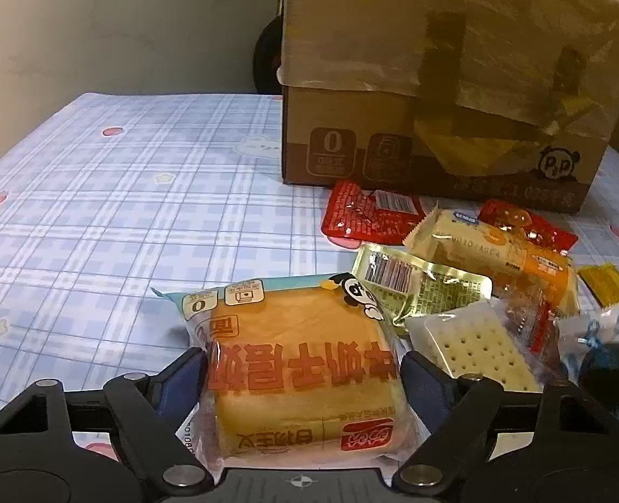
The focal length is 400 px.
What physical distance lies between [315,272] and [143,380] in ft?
0.524

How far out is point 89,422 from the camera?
8.3cm

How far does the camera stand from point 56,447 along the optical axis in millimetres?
60

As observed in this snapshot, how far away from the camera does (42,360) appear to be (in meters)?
0.183

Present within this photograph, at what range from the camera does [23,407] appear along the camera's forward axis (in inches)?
2.93

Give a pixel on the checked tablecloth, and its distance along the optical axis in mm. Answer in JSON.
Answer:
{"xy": [69, 247], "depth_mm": 255}

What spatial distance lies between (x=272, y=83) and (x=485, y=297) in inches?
53.60

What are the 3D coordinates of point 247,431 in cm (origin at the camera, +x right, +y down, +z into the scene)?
(-1.9, 5.7, 11.8)

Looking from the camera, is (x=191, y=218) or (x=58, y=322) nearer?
(x=58, y=322)

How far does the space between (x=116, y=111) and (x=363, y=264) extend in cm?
40.8

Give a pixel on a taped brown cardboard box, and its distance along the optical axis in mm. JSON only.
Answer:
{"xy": [446, 85], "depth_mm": 267}

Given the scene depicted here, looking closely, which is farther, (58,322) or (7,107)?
(7,107)

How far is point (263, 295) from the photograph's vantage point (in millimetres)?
161

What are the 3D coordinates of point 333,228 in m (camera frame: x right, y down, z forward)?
(0.017, -0.016, 0.283)

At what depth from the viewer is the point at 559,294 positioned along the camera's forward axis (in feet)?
0.700

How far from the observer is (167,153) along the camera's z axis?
37.1 cm

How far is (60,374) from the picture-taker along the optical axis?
179mm

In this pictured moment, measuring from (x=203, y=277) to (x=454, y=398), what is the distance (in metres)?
0.177

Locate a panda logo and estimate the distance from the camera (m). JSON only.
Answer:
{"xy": [558, 163], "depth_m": 0.304}

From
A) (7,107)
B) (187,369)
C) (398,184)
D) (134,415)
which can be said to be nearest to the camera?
(134,415)
